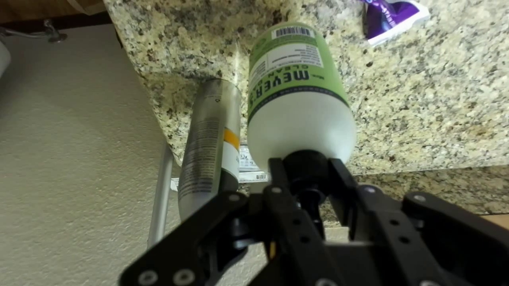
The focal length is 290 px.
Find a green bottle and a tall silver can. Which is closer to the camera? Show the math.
Green bottle: pixel (299, 111), depth ≈ 16.2 cm
Tall silver can: pixel (206, 147), depth ≈ 26.1 cm
Depths: 16.2 < 26.1
Closer: green bottle
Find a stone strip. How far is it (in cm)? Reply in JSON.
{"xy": [457, 186], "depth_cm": 41.5}
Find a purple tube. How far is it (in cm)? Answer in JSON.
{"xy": [385, 20], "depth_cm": 25.6}
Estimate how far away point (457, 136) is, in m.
0.382
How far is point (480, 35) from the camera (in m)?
0.285
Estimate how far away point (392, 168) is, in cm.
43.0
